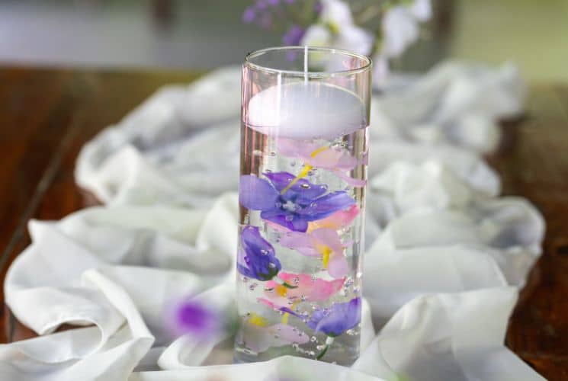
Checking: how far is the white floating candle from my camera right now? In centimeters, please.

92.0 cm

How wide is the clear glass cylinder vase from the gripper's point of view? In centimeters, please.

8.1 cm

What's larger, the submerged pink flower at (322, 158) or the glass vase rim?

the glass vase rim

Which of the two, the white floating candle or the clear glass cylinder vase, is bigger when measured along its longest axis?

the clear glass cylinder vase

